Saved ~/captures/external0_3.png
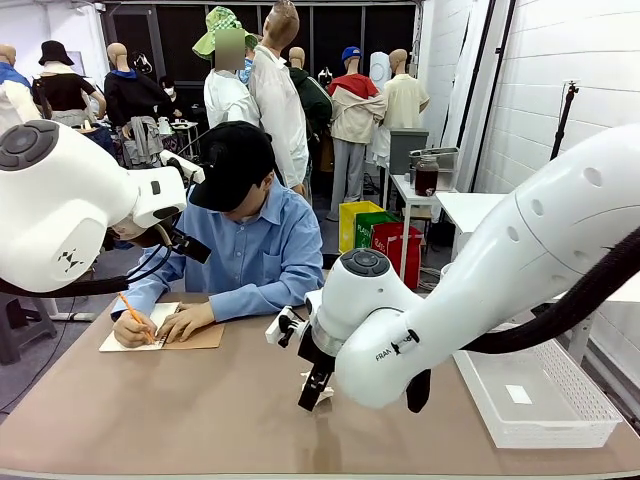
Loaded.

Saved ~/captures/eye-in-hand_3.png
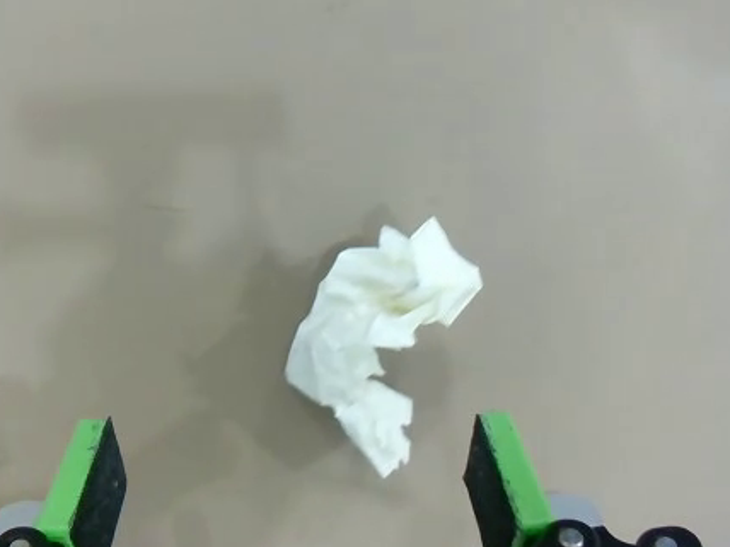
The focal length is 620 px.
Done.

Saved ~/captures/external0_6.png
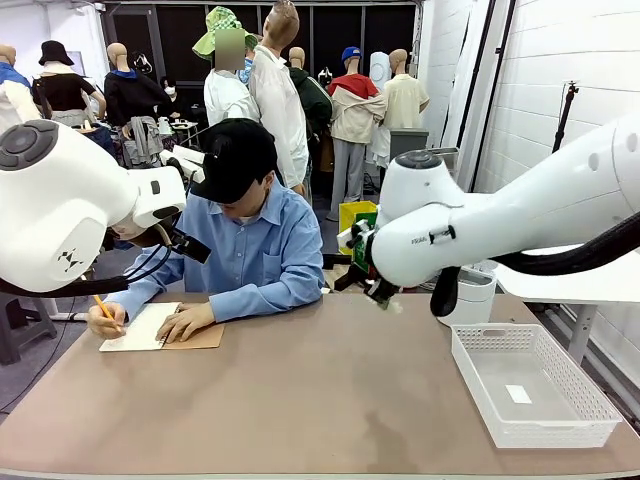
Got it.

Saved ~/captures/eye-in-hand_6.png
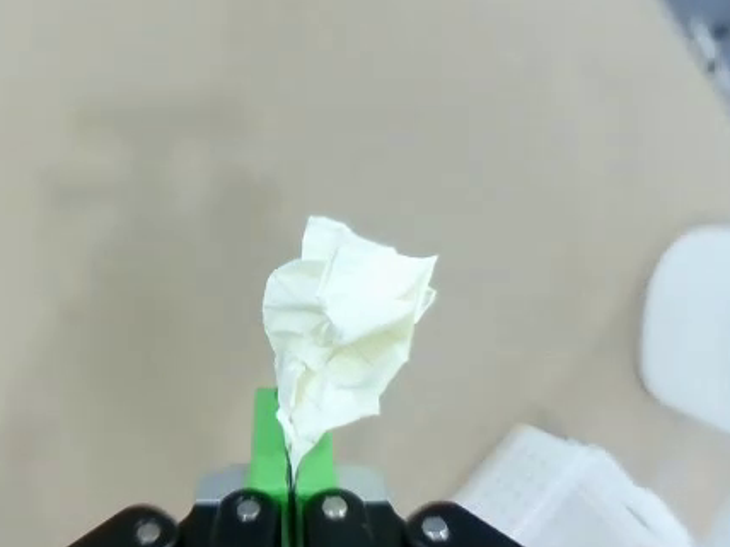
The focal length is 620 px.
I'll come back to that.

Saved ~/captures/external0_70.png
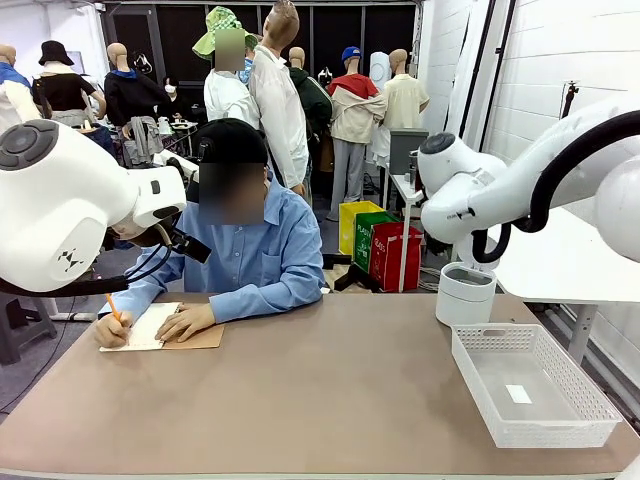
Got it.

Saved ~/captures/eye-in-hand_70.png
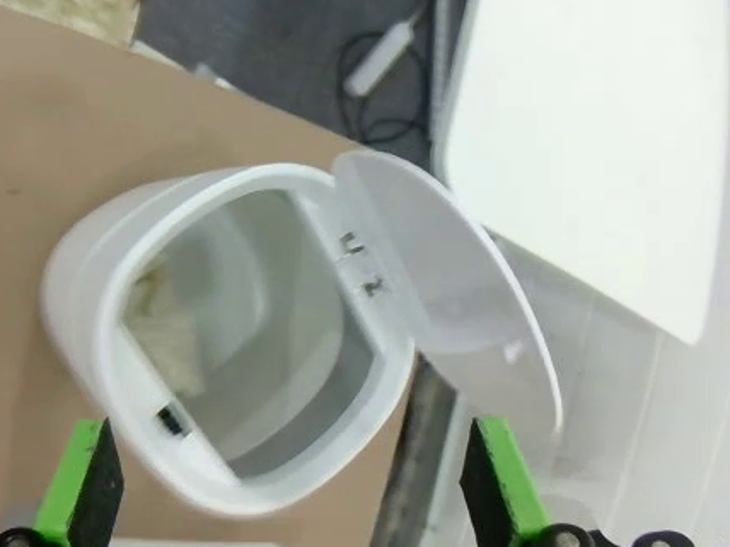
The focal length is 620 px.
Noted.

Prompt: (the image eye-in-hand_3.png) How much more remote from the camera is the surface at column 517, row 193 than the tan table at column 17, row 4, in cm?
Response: 5.6 cm

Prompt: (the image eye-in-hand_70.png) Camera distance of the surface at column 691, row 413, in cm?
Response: 118.7 cm

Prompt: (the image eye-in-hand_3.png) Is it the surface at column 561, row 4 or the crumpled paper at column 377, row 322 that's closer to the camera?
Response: The crumpled paper at column 377, row 322

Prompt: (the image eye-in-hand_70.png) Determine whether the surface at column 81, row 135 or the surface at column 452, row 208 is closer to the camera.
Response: The surface at column 452, row 208

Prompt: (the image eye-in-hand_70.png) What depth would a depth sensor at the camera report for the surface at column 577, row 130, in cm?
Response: 58.7 cm

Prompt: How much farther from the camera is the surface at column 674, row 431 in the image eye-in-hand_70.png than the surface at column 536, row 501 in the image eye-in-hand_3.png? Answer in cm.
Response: 110.2 cm

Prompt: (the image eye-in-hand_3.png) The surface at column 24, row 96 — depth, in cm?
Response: 16.1 cm

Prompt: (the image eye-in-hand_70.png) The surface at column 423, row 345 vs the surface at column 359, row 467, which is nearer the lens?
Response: The surface at column 423, row 345

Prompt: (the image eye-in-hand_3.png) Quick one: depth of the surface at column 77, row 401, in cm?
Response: 17.6 cm

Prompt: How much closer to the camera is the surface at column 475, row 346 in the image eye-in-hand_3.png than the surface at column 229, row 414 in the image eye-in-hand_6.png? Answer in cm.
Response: 10.6 cm

